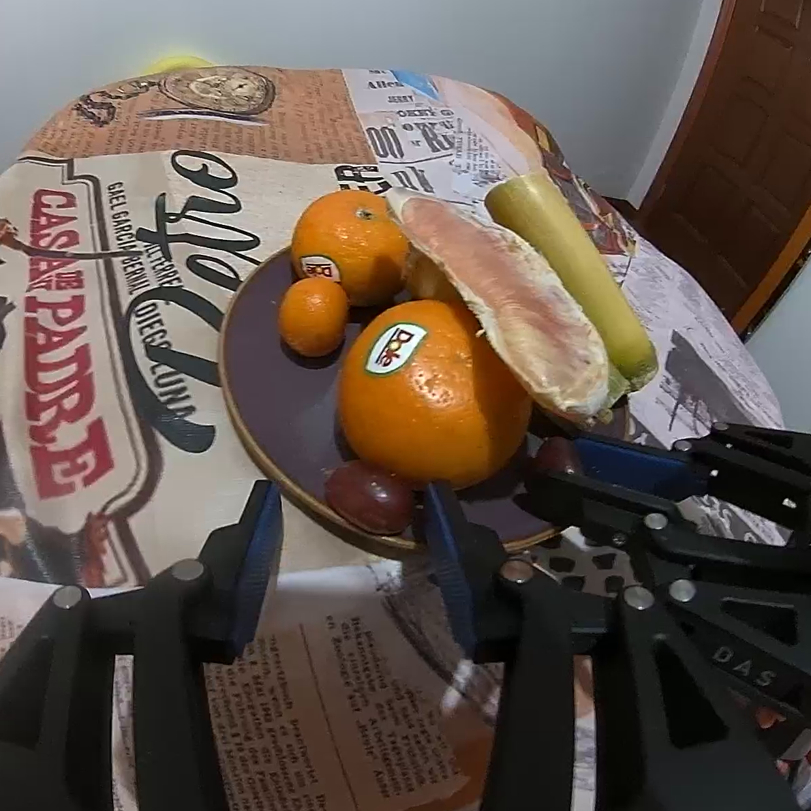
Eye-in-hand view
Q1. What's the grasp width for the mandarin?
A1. Around 2.9 cm across.

